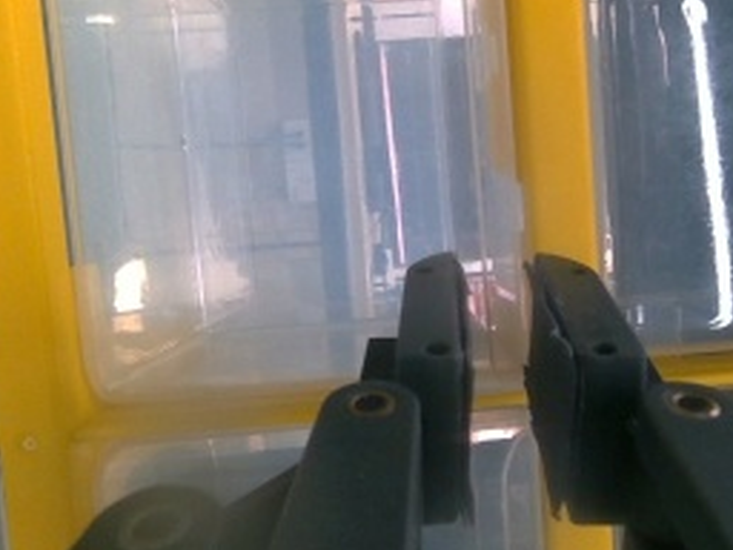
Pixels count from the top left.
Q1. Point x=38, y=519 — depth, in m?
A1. 0.097 metres.

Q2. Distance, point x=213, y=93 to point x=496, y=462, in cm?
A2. 7.2 centimetres.

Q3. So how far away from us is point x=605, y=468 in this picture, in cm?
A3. 7.5 centimetres.

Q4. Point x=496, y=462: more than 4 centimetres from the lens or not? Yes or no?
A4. Yes.

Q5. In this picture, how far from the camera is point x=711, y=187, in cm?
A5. 10.7 centimetres.

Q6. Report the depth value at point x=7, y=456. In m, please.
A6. 0.096 metres.

